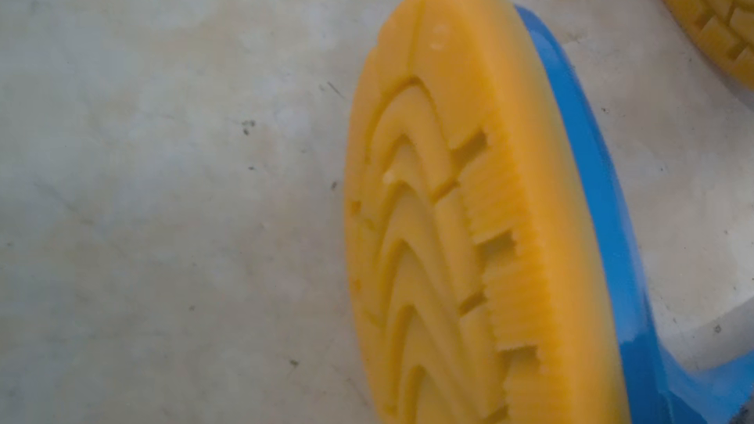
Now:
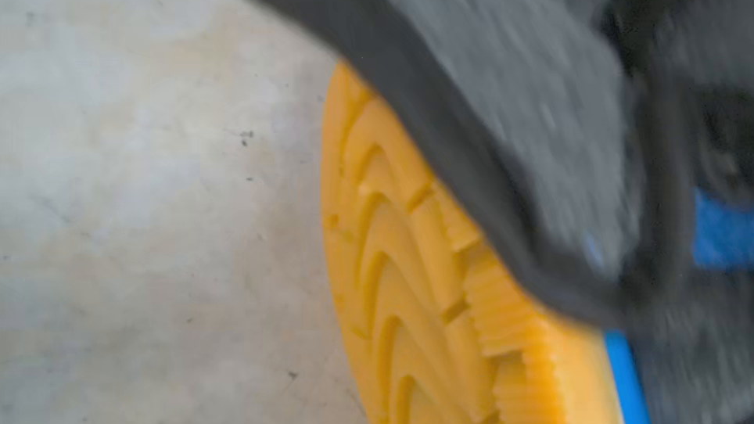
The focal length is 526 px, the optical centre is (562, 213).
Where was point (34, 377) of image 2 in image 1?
[38, 363]
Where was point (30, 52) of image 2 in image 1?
[34, 40]
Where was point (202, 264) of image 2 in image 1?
[204, 253]
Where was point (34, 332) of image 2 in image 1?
[38, 318]
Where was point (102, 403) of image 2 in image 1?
[105, 389]
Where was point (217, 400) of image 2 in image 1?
[218, 387]
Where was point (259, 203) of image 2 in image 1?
[261, 192]
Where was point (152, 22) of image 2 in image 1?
[155, 11]
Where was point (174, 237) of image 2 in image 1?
[176, 225]
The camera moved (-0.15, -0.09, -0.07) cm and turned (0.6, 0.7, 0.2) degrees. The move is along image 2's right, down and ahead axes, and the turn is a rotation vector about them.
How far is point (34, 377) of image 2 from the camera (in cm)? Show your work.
In image 1: (38, 363)
Lens distortion: small, but non-square pixels can throw off triangulation
Depth by eye ≈ 10.8 cm
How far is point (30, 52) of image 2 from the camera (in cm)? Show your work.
In image 1: (34, 40)
Lens distortion: small, but non-square pixels can throw off triangulation
Depth by eye ≈ 11.8 cm
